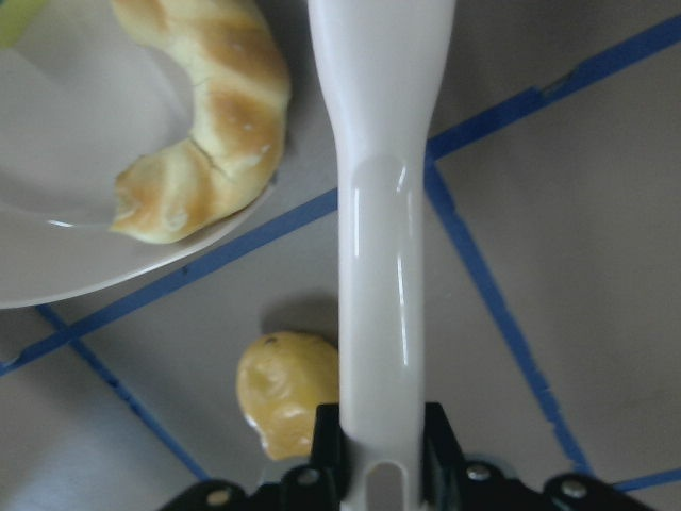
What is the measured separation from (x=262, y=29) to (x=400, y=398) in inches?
5.27

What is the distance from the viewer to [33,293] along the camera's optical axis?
23.2cm

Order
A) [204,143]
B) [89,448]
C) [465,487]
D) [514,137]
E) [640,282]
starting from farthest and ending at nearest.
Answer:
[89,448] > [640,282] > [514,137] > [204,143] > [465,487]

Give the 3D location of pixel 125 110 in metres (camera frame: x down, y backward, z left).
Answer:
(-0.064, -0.221, 0.100)

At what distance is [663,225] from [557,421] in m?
0.124

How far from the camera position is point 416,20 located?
0.122 metres

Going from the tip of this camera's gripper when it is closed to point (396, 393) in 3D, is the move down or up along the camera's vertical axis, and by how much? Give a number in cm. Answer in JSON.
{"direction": "up", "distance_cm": 2.2}

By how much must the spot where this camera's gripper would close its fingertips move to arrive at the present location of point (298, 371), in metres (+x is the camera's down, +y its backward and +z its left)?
(-0.003, -0.077, 0.034)

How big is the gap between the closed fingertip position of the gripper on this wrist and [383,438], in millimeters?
30

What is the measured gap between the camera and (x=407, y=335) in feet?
0.432

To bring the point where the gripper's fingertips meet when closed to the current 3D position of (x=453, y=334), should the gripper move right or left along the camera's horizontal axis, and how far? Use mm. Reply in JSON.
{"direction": "right", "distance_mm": 45}

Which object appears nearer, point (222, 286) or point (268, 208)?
point (268, 208)

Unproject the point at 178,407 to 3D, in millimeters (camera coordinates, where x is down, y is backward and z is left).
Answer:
(99, -312, 107)

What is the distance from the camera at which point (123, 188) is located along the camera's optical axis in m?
0.190

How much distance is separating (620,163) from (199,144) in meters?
0.170

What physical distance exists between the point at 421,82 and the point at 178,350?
0.738ft

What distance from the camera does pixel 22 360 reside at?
12.35 inches

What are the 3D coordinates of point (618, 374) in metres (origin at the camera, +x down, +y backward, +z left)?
(0.063, -0.254, -0.141)

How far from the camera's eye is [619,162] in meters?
0.204

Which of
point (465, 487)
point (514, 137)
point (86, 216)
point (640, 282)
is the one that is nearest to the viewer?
point (465, 487)

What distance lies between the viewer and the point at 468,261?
0.235m

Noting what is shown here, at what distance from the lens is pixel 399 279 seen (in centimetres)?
13.1

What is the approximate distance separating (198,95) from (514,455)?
0.855 feet

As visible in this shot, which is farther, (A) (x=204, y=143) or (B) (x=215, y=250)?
(B) (x=215, y=250)

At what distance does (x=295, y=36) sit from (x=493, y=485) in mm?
172

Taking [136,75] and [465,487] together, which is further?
[136,75]

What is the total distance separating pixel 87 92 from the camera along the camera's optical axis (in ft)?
0.721
